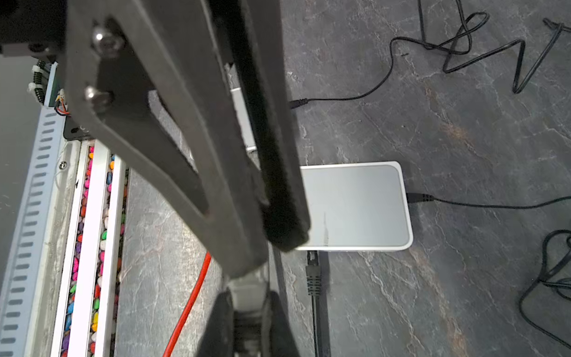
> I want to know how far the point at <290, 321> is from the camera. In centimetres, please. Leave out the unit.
29.2
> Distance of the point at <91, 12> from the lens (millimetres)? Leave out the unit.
64
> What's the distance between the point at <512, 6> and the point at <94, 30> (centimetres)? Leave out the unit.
41.9
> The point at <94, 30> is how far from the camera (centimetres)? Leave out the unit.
6.6
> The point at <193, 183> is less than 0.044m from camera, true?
Nope.
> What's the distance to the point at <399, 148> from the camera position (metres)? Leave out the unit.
0.318
